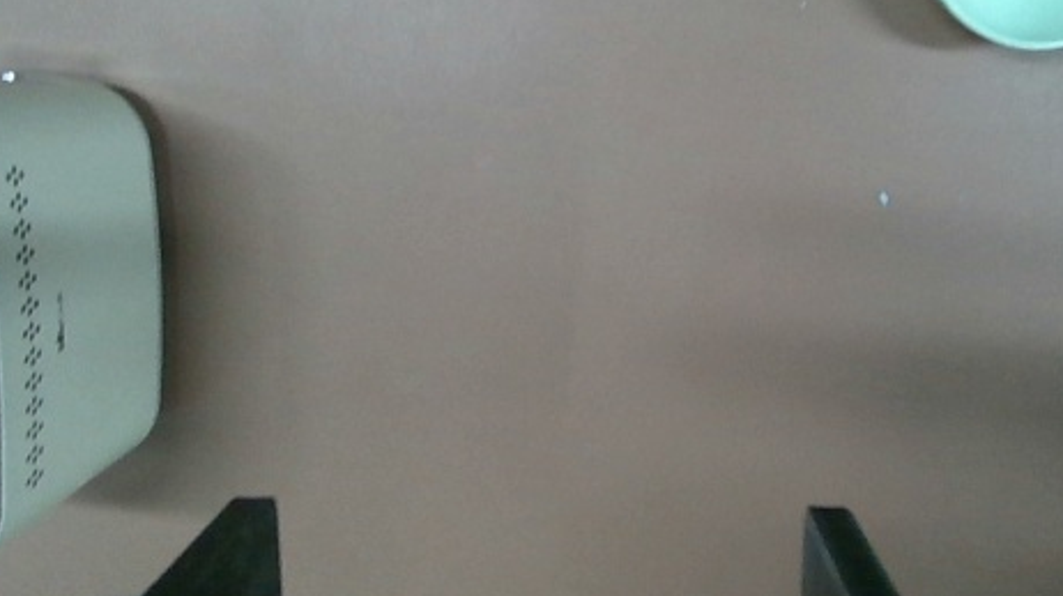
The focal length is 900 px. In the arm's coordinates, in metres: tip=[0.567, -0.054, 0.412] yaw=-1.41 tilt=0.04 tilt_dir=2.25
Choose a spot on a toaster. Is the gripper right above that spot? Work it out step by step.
Toaster: at (5, 185)
Going straight down, the gripper lands at: (607, 241)
Error right in the picture ≈ -0.290 m
Error up in the picture ≈ 0.053 m
Picture right, in the arm's axes = (cos(yaw), sin(yaw)) = (cos(-1.41), sin(-1.41)) = (0.160, -0.987)
Picture up, in the arm's axes = (-sin(yaw), cos(yaw)) = (0.987, 0.160)
Move = error right × picture right + error up × picture up = -0.290 × (0.160, -0.987) + 0.053 × (0.987, 0.160) = (0.006, 0.295) m
New position = tip + move = (0.567, -0.054) + (0.006, 0.295) = (0.573, 0.241) m
Distance to move = √(0.006² + 0.295²) = 0.295 m
Lined up (within 0.02 m)? 0.295 ≥ 0.02, so no
